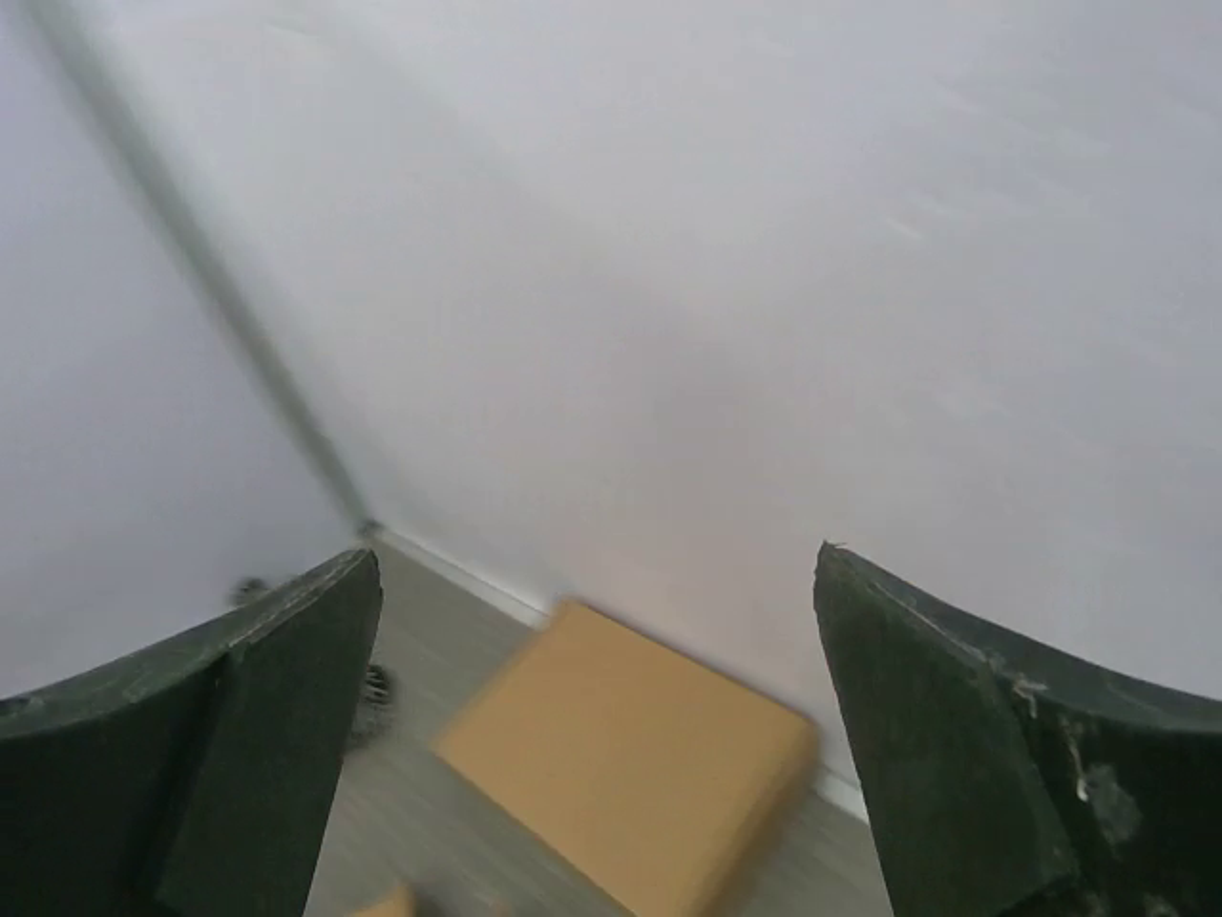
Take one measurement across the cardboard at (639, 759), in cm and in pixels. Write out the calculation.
Real size ≈ 25.2 cm
Opposite edges: (506, 665), (760, 845)
Apparent size = √((760 - 506)² + (845 - 665)²) = 311 px
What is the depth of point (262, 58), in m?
0.49
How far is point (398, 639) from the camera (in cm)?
80.2
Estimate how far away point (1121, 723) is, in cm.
6.1
